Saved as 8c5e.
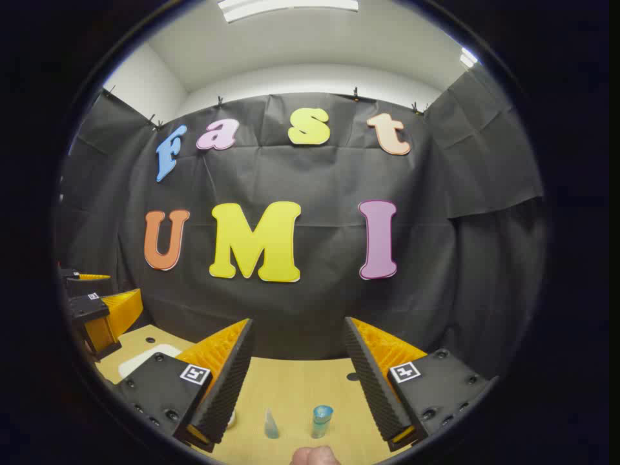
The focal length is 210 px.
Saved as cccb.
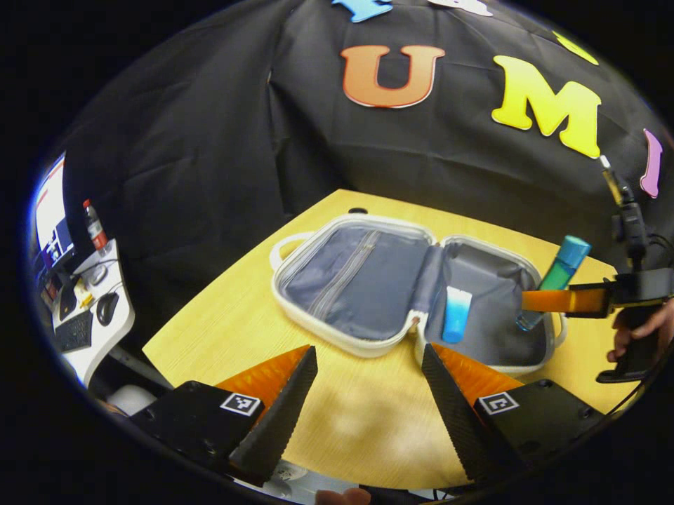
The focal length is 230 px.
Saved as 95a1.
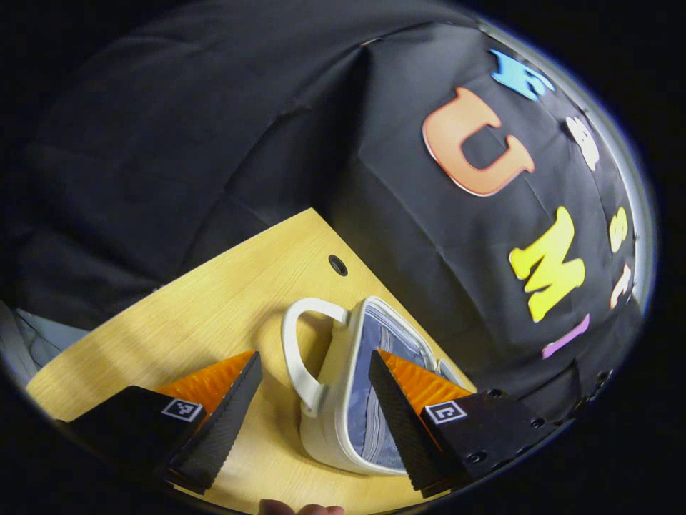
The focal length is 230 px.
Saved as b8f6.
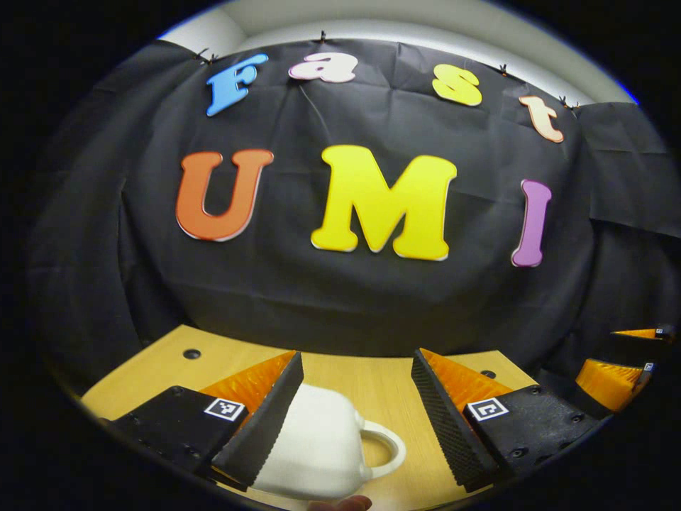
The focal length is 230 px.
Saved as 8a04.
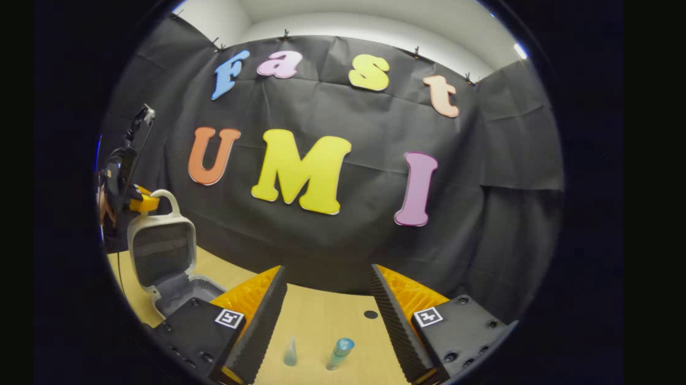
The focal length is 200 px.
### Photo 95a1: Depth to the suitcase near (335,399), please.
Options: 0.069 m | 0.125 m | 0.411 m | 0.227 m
0.125 m

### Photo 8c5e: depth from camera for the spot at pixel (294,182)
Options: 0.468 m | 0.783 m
0.783 m

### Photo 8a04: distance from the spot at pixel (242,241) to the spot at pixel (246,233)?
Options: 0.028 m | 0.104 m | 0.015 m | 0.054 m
0.054 m

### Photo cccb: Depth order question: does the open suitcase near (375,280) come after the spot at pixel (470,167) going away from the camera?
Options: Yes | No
No

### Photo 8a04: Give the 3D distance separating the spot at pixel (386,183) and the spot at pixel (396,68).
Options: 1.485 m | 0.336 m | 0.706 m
0.706 m

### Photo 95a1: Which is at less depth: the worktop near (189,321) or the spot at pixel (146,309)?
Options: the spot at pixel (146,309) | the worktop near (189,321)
the spot at pixel (146,309)

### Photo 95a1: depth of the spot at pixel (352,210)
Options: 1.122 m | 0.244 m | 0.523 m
0.523 m

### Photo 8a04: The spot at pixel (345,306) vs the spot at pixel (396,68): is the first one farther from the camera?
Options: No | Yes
No

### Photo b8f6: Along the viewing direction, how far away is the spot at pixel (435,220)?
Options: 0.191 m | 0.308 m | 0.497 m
0.497 m

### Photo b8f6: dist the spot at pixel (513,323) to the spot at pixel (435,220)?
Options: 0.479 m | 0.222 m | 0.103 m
0.479 m

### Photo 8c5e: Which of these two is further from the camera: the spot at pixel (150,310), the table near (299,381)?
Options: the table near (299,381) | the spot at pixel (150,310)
the spot at pixel (150,310)

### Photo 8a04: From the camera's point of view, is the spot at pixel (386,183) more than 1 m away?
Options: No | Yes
No

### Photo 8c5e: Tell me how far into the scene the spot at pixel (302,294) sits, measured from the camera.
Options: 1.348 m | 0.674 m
0.674 m

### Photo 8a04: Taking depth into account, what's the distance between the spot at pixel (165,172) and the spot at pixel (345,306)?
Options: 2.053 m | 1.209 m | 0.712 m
1.209 m

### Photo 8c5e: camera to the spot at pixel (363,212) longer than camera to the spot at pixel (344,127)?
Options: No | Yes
No

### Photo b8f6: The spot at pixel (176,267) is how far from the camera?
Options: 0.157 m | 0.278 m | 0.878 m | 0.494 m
0.494 m

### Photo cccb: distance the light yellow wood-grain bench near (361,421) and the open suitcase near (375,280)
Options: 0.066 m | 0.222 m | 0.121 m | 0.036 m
0.222 m

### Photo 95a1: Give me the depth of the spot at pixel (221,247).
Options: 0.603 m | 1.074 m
0.603 m

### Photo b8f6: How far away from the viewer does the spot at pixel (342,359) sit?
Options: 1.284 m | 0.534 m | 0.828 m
0.534 m

